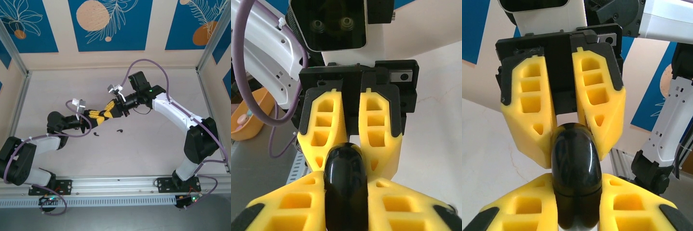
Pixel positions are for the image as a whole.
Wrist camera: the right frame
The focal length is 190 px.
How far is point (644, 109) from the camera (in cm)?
74.8
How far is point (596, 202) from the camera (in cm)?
7.1
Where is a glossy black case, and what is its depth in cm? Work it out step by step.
Location: (576, 168)
Edge pixels: (552, 177), (601, 173)
Span in the image = √((601 − 552)² + (177 − 173)²) = 49 px
Physical span ≈ 1.9 cm
Depth = focal length × physical span / span in the image = 190 × 1.9 / 49 = 7.4 cm
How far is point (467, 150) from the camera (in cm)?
45.8
